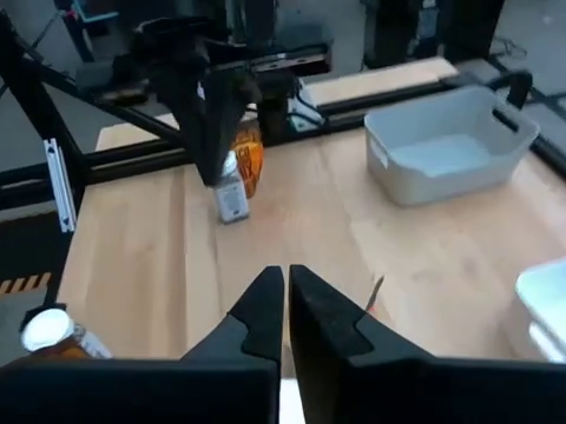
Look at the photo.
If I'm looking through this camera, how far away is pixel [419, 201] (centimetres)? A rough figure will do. 55 centimetres
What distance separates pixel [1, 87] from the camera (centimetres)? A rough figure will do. 295 centimetres
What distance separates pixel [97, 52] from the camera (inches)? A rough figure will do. 97 inches
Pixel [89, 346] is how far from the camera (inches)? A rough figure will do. 14 inches
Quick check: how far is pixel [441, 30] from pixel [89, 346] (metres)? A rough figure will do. 2.38 metres
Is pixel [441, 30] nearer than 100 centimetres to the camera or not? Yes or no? No
